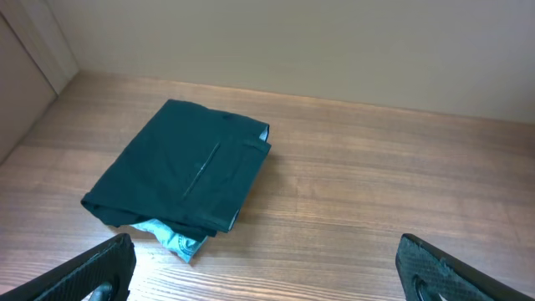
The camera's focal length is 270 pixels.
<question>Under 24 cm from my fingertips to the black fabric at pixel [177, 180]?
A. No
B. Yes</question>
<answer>A. No</answer>
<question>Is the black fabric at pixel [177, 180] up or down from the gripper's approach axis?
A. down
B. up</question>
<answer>A. down</answer>
